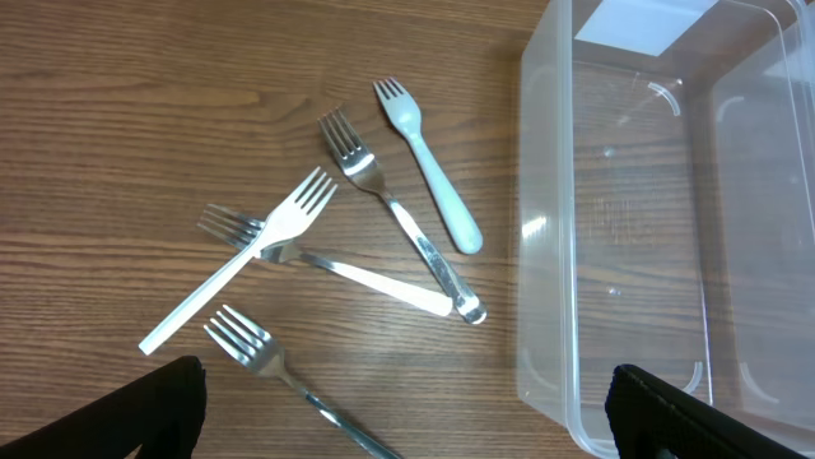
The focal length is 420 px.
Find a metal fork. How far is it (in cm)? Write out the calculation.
Location: (354, 158)
Edge pixels: (323, 116), (475, 323)
Apparent size = √((475 − 323)² + (323 − 116)²) = 257 px
True size ≈ 19.8 cm
Distance = focal length × true size ÷ apparent size = 420 × 19.8 ÷ 257 = 32.4 cm
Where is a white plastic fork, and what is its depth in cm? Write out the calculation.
Location: (397, 101)
Edge pixels: (385, 79), (476, 251)
Apparent size = √((476 − 385)² + (251 − 79)²) = 195 px
True size ≈ 15.8 cm
Distance = focal length × true size ÷ apparent size = 420 × 15.8 ÷ 195 = 34.0 cm
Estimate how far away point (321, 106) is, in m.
0.330
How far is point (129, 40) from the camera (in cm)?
32.0
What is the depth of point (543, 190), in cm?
27.5
